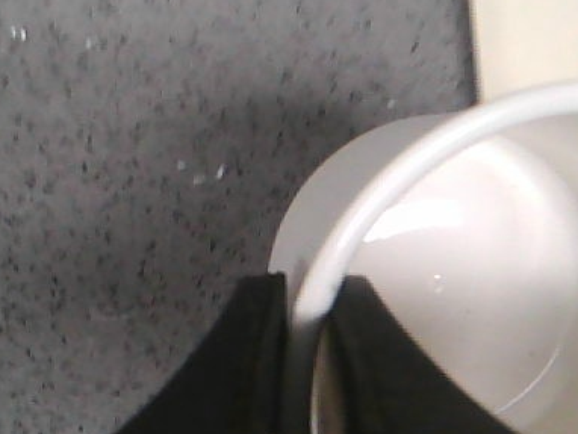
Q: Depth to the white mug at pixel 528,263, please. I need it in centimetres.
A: The white mug at pixel 528,263 sits about 18.8 cm away.
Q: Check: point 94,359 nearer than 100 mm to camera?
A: No.
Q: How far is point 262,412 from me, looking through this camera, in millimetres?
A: 89 mm.
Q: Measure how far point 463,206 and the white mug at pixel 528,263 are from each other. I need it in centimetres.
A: 2.2 cm or so.
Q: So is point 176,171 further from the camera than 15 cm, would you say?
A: Yes.
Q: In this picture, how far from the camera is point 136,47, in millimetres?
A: About 270 mm.
